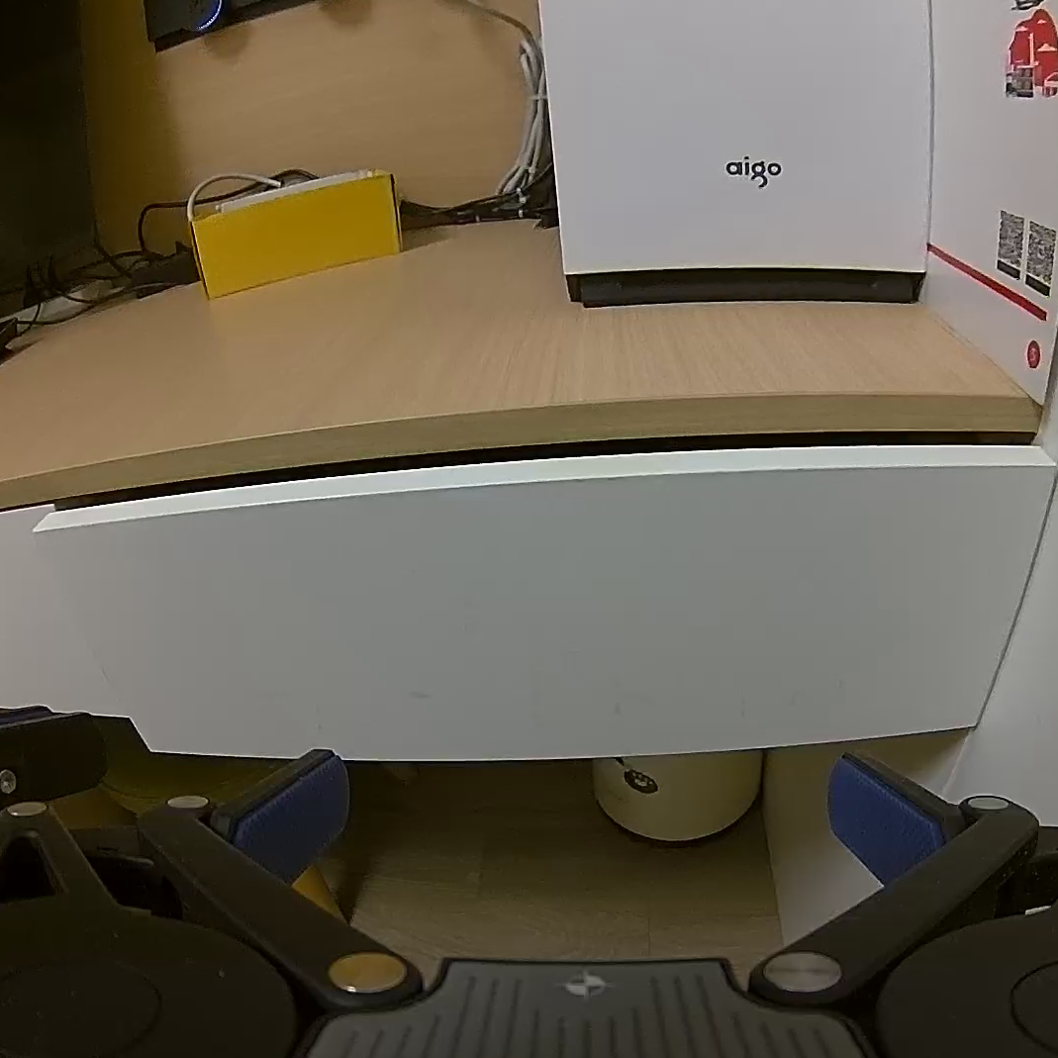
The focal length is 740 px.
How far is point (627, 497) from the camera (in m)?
0.30
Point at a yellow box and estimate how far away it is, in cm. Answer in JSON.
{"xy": [295, 231], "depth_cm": 57.6}
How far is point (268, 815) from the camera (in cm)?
9.5
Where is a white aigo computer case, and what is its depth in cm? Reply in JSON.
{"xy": [735, 92], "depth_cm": 31.6}
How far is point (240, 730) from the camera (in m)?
0.40
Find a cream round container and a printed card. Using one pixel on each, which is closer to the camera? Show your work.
Cream round container: at (676, 795), depth ≈ 92.7 cm
Printed card: at (1012, 161), depth ≈ 23.9 cm
Comparison: 23.9 < 92.7
Answer: printed card
